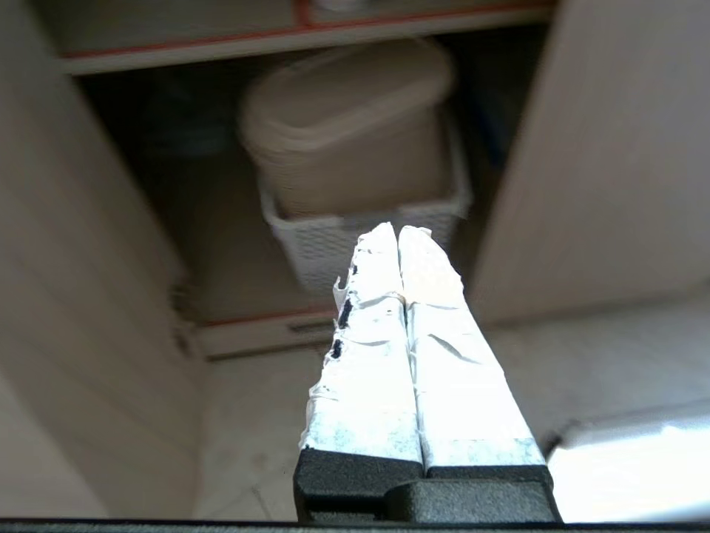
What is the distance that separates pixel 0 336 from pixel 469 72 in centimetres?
64.8

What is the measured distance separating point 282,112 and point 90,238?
23.2cm

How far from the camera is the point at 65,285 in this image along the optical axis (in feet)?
1.280

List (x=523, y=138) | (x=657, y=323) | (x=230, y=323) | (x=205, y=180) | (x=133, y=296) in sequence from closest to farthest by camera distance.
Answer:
(x=523, y=138) < (x=133, y=296) < (x=230, y=323) < (x=657, y=323) < (x=205, y=180)

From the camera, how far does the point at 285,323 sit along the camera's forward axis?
2.299ft

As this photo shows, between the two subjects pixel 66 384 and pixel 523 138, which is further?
pixel 523 138

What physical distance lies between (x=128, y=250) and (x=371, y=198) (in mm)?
295

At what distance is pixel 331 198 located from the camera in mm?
594

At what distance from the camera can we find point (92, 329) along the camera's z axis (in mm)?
425

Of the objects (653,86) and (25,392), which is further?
(653,86)

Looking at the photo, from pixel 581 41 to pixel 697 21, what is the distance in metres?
0.088

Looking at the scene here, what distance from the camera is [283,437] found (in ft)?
2.356

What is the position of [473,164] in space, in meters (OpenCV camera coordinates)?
(0.176, -0.150, 0.709)

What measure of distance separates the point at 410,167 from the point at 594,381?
45.3 cm

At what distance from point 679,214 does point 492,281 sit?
23.5 cm

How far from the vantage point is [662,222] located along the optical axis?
58.7 centimetres

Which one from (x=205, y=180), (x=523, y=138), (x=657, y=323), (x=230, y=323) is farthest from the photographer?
(x=205, y=180)

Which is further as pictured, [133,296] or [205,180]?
[205,180]

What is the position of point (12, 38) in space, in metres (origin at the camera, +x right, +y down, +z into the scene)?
(-0.258, -0.172, 0.361)

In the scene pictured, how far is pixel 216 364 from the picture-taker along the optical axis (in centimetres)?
78.2

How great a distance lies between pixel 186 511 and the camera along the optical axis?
0.601 meters

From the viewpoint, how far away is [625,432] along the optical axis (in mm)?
693

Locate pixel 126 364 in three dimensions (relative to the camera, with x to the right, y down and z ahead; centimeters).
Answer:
(-23.0, 9.9, 47.9)
